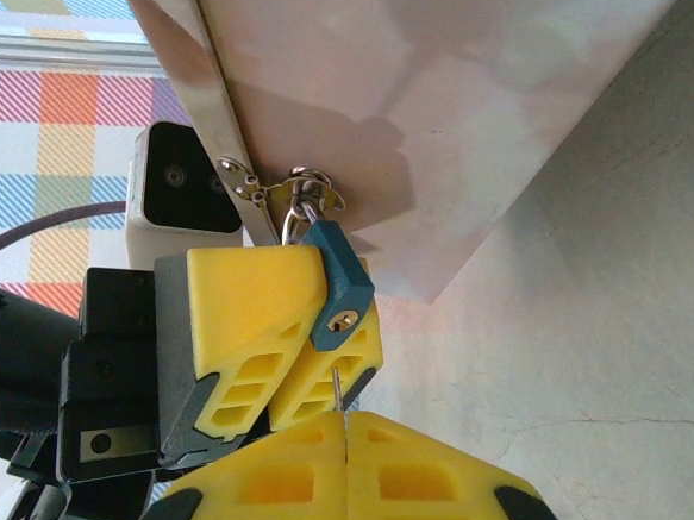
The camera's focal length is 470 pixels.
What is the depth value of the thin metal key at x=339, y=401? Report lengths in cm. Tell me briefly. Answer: The thin metal key at x=339, y=401 sits about 13.2cm away.
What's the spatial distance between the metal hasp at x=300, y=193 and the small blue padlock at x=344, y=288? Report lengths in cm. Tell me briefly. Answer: It's about 3.4cm.
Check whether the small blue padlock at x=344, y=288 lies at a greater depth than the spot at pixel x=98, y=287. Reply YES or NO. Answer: NO.
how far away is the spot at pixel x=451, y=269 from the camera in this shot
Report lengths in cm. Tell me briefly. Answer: 17.8cm from the camera.
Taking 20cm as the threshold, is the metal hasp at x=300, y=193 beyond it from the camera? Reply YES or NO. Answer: NO.
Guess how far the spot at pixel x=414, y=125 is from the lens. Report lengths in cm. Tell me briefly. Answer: Depth: 10.2cm.
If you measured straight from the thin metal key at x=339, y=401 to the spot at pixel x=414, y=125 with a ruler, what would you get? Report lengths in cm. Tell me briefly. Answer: roughly 7.8cm
